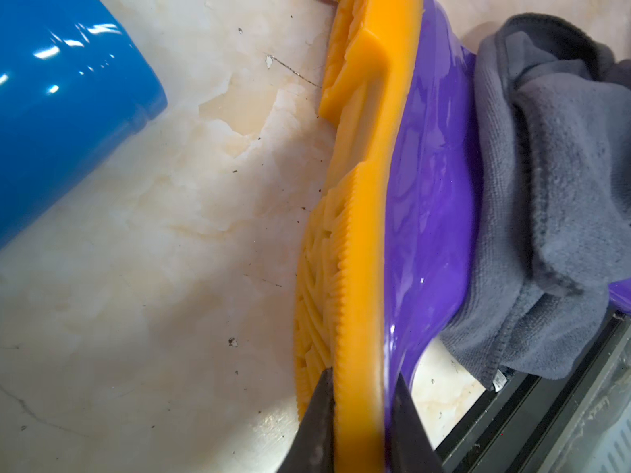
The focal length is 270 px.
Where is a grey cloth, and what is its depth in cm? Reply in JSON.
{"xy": [584, 192], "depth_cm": 12.0}
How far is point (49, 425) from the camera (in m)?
0.105
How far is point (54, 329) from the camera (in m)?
0.109
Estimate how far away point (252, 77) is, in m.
0.150
